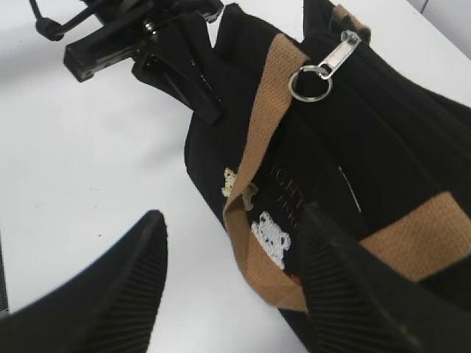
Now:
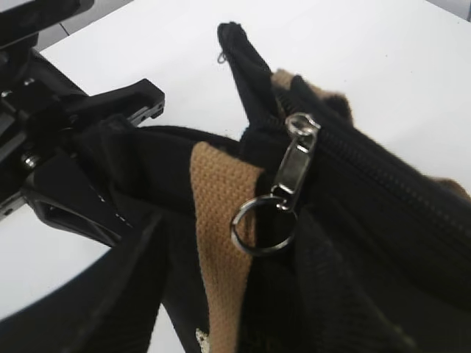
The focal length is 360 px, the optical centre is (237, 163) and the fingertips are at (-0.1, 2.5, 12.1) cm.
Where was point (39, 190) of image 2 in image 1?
[158, 45]
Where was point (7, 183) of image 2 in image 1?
[129, 37]
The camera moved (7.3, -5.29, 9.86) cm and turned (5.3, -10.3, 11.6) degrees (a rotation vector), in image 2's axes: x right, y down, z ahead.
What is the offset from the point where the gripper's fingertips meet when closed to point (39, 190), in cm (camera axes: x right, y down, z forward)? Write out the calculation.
In image 1: (158, 45)
Lens distortion: small
Corrected for the turn = (158, 45) rotated by (-5.3, 10.3, -11.6) degrees = (207, 94)
Shift in x = 207 - 39 = 168 px
Pixels from centre = 207 - 237 = -30 px
Depth = (focal length * move right - pixels from centre * move ahead) / shift = (360 * 7.3 - (-30) * 9.86) / 168 = (2628 - (-295.8)) / 168 = 2923.8 / 168 = 17.4 cm
Right of the camera = (x - centre x) * depth / focal length = (39 - 237) * 17.4 / 360 = -9.6 cm
Down from the camera = (y - centre y) * depth / focal length = (190 - 163) * 17.4 / 360 = 1.3 cm
Offset = (right, down, depth) - fingertips = (-9.6, 1.3, 17.4) - (-0.1, 2.5, 12.1) = (-9.5, -1.2, 5.3) cm
Between the fingers? no
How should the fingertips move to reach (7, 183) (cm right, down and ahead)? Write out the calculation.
In image 1: (129, 37)
Lens distortion: small
Corrected for the turn = (129, 37) rotated by (-5.3, 10.3, -11.6) degrees = (180, 94)
Shift in x = 180 - 7 = 173 px
Pixels from centre = 180 - 237 = -57 px
Depth = (focal length * move right - pixels from centre * move ahead) / shift = (360 * 7.3 - (-57) * 9.86) / 173 = (2628 - (-562.02)) / 173 = 3190.02 / 173 = 18.4 cm
Right of the camera ~ -11.6 cm
Down from the camera ~ 1.0 cm
Offset = (right, down, depth) - fingertips = (-11.6, 1.0, 18.4) - (-0.1, 2.5, 12.1) = (-11.5, -1.5, 6.3) cm
Between the fingers? no
